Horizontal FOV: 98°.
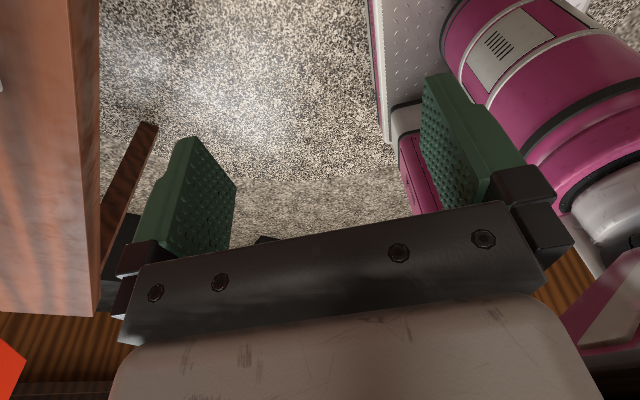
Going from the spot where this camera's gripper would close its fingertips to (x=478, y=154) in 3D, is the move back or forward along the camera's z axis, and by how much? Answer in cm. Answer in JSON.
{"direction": "back", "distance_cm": 4.8}

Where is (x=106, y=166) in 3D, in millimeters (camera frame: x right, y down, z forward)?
(-1052, -165, 1386)

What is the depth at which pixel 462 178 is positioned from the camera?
0.282 ft

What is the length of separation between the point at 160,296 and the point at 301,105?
1185 mm

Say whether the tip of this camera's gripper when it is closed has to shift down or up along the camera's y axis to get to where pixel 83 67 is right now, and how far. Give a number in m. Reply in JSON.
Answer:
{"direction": "up", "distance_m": 0.102}

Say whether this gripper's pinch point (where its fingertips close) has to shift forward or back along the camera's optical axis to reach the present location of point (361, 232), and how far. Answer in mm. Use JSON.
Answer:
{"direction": "back", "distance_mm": 61}

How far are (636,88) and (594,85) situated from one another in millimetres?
42

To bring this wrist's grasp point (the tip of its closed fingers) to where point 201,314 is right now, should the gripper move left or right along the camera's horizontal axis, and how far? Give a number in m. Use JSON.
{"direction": "left", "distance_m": 0.025}

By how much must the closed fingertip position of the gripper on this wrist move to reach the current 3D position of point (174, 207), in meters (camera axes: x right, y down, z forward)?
(-0.048, 0.030, -0.030)

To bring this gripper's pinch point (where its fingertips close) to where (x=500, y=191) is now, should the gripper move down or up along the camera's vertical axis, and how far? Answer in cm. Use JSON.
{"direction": "down", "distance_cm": 2.5}

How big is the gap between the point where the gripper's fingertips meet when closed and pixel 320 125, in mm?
1181

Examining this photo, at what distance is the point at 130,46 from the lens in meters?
0.95

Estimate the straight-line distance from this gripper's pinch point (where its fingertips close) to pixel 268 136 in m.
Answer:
1.22

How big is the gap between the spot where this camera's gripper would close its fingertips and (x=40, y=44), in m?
0.28

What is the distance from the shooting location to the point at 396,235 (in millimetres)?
65

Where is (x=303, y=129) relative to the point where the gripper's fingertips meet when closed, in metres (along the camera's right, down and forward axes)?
(-0.073, -0.294, 1.152)

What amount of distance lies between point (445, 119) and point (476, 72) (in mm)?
603

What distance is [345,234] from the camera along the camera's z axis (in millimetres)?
68

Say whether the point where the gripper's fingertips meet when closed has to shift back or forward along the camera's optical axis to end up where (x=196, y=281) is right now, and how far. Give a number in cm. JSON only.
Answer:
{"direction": "back", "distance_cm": 5.8}

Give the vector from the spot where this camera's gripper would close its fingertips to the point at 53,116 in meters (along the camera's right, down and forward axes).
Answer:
(-0.274, -0.060, 0.163)
